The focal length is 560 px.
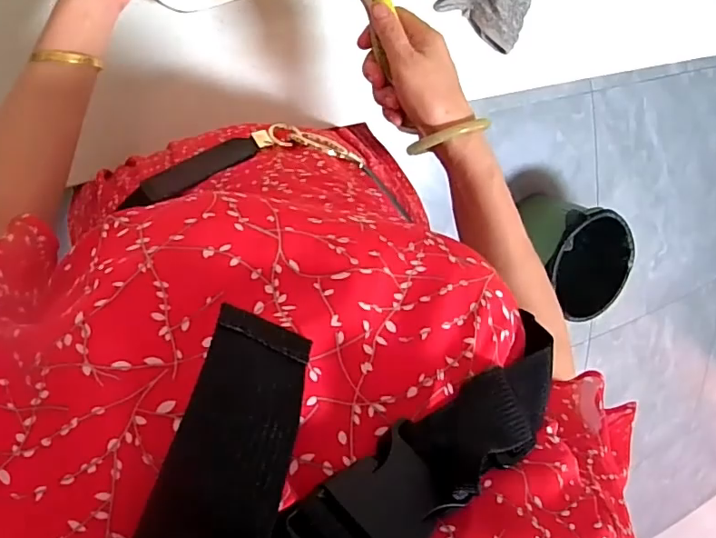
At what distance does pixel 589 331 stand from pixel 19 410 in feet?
6.347

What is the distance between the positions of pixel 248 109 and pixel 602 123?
1.325m

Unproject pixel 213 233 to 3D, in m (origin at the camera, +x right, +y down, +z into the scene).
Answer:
(-0.055, -0.013, 0.207)

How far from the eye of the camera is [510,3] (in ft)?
1.796

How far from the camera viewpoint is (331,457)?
17.0 centimetres

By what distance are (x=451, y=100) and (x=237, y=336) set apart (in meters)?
0.272

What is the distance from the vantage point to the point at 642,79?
151.0cm

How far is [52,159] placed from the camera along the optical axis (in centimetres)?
32.2

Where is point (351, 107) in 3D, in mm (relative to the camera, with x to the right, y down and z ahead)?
(-3, -170, 584)

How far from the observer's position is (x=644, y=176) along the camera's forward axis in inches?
66.48

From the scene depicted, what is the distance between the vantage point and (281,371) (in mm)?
165

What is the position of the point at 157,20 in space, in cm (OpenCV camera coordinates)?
(-18.7, -24.3, 48.2)

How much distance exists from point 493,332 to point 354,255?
68 mm

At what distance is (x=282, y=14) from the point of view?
20.11 inches

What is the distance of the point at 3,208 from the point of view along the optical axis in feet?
0.976

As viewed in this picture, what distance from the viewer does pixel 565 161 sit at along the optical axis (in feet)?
5.011
